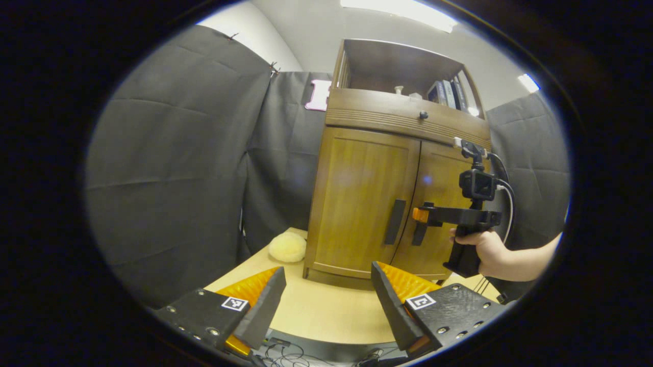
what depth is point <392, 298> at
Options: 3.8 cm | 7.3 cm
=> 7.3 cm
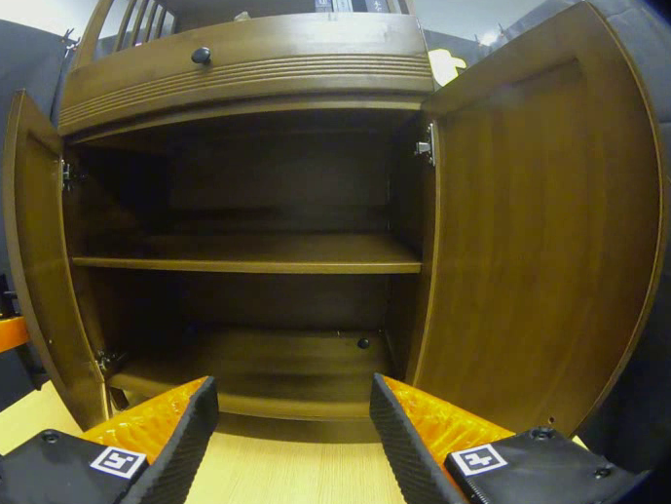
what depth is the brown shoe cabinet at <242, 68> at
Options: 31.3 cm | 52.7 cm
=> 31.3 cm
